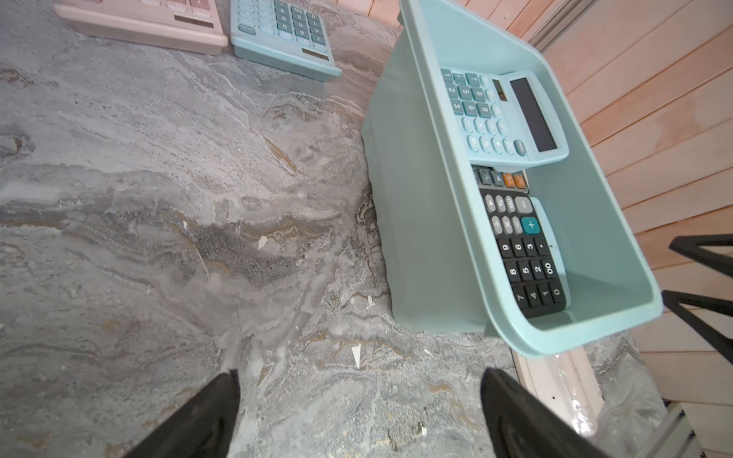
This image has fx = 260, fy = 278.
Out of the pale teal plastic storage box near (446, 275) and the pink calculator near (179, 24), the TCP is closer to the pale teal plastic storage box.
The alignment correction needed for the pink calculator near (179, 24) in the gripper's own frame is 17.1 cm to the left and 14.5 cm up.
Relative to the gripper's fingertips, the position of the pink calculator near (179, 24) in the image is higher.
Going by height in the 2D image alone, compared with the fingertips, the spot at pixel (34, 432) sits lower.
